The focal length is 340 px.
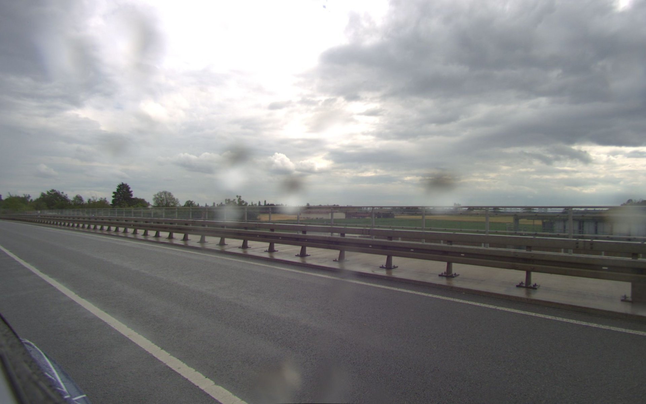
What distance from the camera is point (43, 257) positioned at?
10.1m

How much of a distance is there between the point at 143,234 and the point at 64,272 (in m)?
9.41

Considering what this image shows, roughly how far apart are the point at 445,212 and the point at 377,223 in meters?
2.60

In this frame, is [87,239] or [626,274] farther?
[87,239]

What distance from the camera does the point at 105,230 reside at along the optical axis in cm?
2150

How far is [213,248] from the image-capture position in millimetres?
11122

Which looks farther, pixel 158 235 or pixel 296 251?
pixel 158 235

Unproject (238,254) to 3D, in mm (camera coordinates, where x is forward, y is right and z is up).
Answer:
(9785, -2328, -1508)

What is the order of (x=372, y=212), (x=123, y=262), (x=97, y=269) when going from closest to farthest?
(x=97, y=269)
(x=123, y=262)
(x=372, y=212)

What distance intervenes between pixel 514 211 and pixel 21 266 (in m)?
12.7

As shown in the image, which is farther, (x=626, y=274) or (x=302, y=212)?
(x=302, y=212)

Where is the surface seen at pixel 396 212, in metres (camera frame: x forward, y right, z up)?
(10.84, 2.52, -0.38)

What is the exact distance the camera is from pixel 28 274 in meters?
7.43

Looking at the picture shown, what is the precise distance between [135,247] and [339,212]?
7.50 m

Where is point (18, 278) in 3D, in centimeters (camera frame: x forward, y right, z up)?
(703, -627, -158)

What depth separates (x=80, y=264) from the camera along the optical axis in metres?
8.70

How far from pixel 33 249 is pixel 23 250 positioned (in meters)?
0.29

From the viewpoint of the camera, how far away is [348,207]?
39.5 ft

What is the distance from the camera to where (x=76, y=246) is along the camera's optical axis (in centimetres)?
1262

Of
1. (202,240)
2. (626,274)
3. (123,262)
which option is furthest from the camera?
(202,240)

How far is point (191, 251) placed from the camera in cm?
1081

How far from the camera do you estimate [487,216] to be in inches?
353

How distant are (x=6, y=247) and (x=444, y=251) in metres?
15.7
